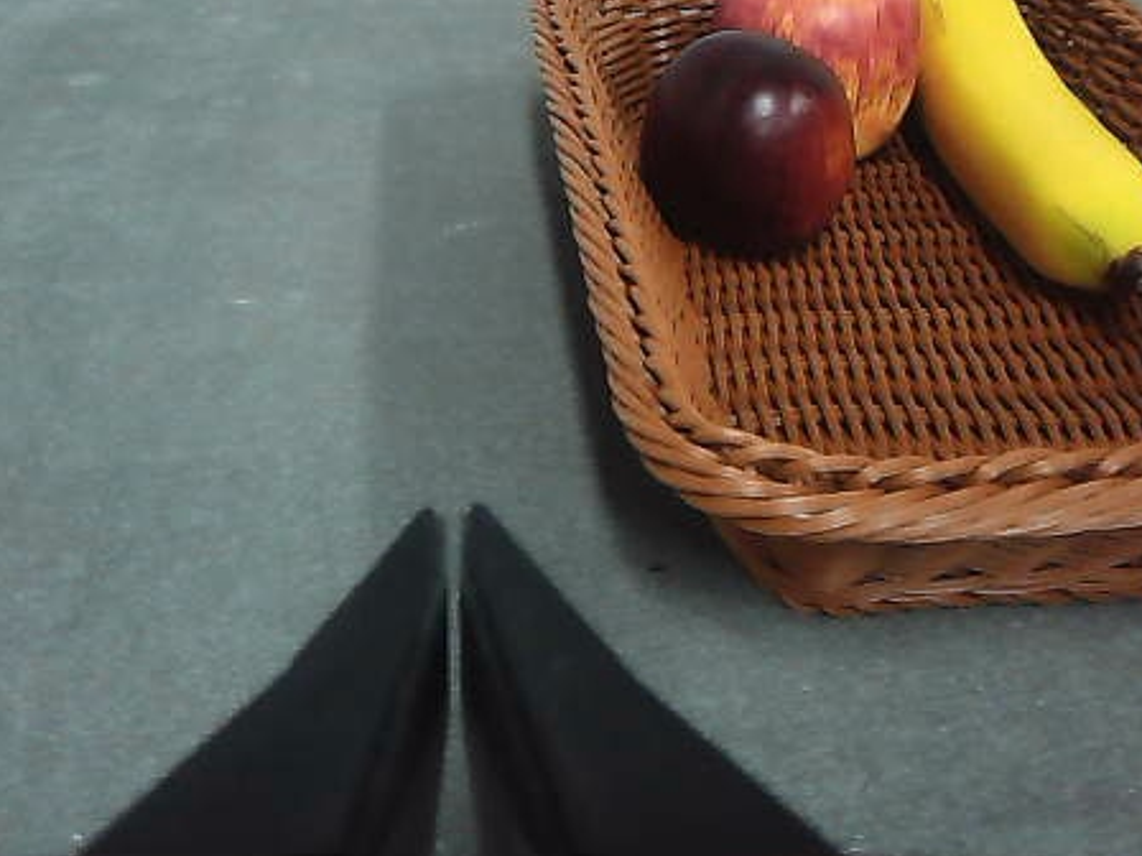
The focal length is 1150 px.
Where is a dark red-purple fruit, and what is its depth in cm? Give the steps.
Pixel: (750, 136)
Edge pixels: (723, 248), (775, 38)
Size in the image = √((775 − 723)² + (248 − 38)²) = 216 px
Actual size ≈ 6.4 cm
Depth = focal length × actual size ÷ size in the image = 1150 × 6.4 ÷ 216 = 34.1 cm
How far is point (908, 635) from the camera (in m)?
0.252
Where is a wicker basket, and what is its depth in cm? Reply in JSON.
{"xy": [903, 421], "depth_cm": 29.5}
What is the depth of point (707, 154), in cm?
33.5
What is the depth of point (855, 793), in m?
0.223
